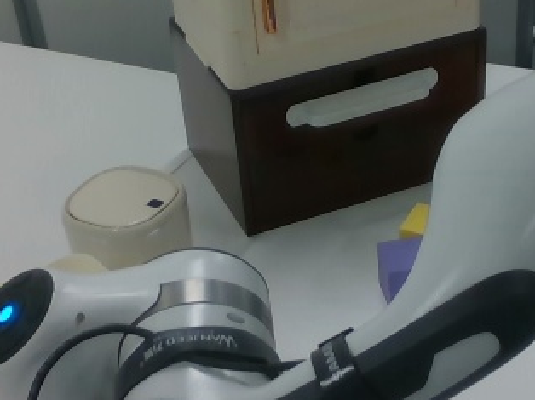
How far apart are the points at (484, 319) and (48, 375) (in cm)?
25.2
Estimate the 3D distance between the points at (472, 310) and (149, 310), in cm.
19.5
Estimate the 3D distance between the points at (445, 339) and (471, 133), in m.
0.114
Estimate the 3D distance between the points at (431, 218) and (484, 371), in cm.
8.5
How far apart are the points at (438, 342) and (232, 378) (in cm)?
11.6
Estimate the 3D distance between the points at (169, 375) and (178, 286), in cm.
6.4
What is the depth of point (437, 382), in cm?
53.6
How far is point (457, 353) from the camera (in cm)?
52.8
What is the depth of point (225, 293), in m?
0.612
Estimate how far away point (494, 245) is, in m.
0.524
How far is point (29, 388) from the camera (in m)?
0.599
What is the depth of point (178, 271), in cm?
62.1
